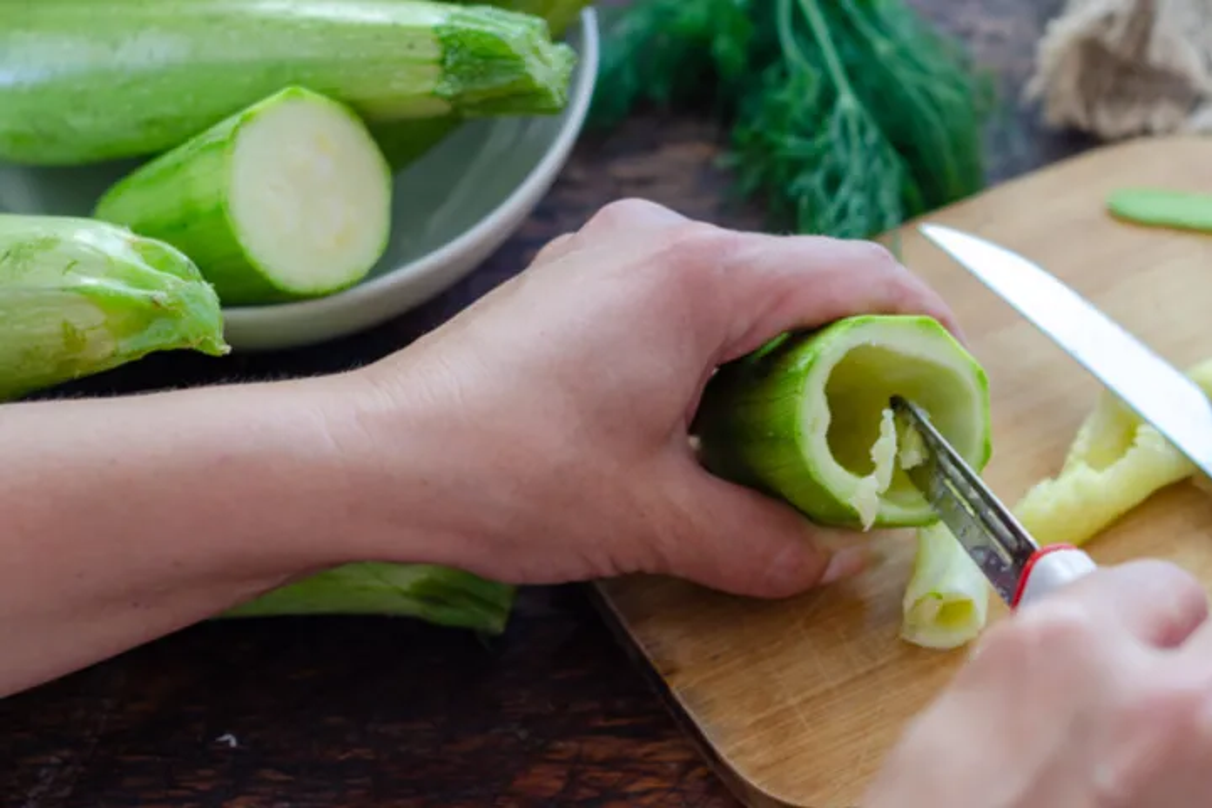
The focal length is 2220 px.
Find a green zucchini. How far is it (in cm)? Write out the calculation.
Pixel: (268, 199)
Edges: (96, 209), (389, 192)
Span in pixels = √((389 − 96)² + (209 − 192)²) = 293 px
Physical span ≈ 7.8 cm
Depth = focal length × physical span / span in pixels = 2220 × 7.8 / 293 = 59.1 cm
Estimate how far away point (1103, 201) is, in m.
0.680
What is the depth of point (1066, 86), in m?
0.730
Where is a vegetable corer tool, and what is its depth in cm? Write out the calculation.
Pixel: (987, 520)
Edges: (891, 399), (1052, 591)
Span in pixels = √((1052 − 891)² + (591 − 399)²) = 251 px
Physical span ≈ 6.0 cm
Depth = focal length × physical span / span in pixels = 2220 × 6.0 / 251 = 53.1 cm
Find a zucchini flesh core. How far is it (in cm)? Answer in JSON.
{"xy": [1153, 460], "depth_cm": 59.0}
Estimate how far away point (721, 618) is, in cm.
57.9
